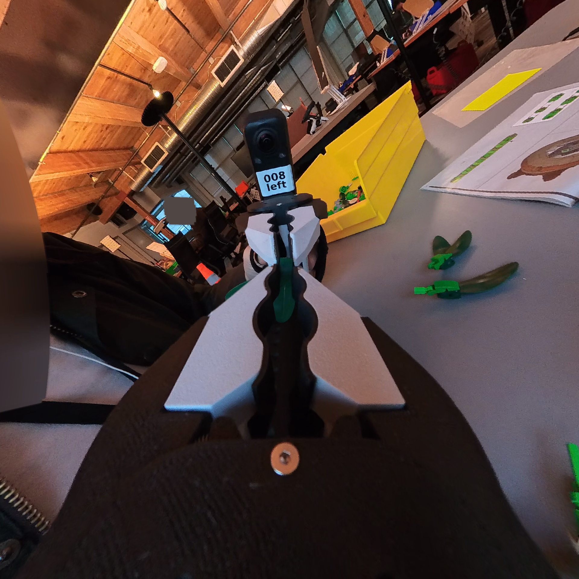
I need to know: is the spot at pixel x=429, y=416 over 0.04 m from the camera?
yes
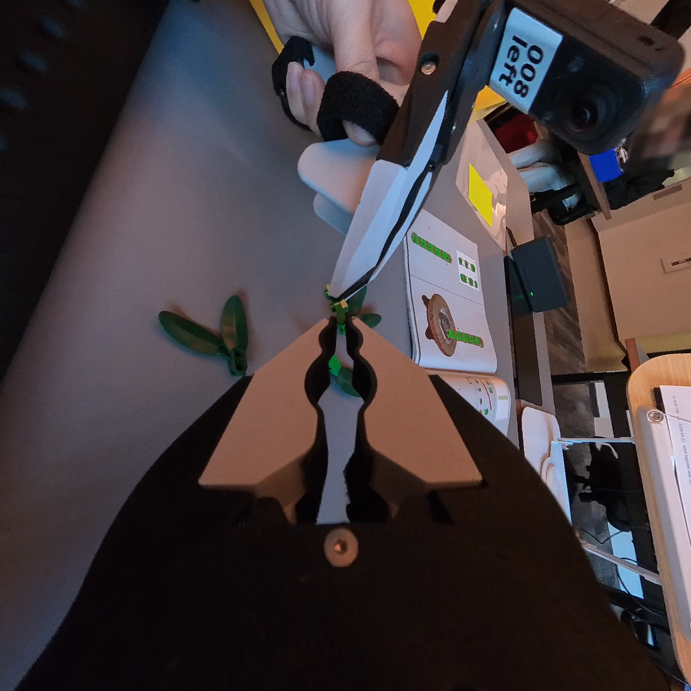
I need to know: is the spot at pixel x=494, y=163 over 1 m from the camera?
no
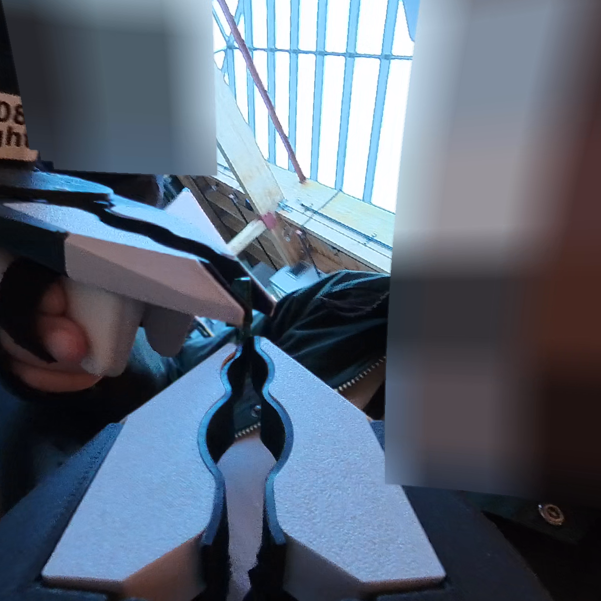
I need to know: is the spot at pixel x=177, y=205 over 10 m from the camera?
no
